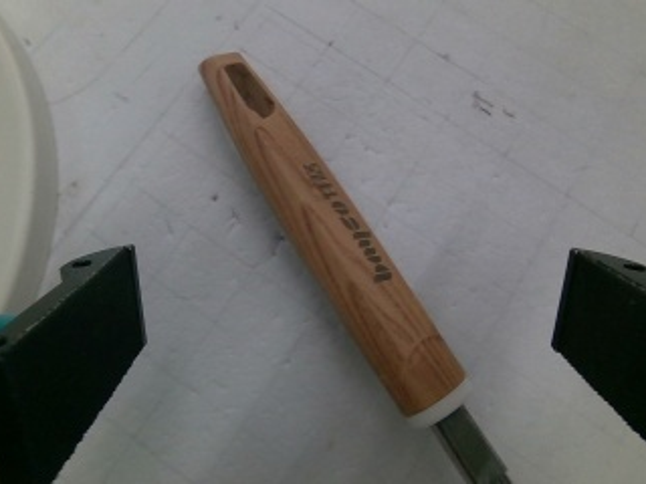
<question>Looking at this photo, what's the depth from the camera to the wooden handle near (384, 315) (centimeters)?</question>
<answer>About 11.1 cm.</answer>
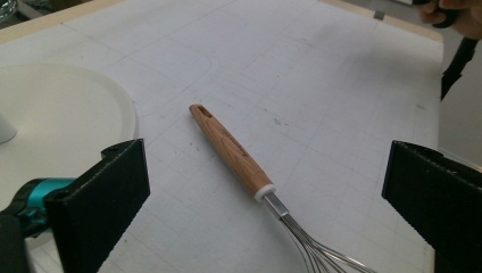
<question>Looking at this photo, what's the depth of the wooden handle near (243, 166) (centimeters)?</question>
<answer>About 19.8 cm.</answer>
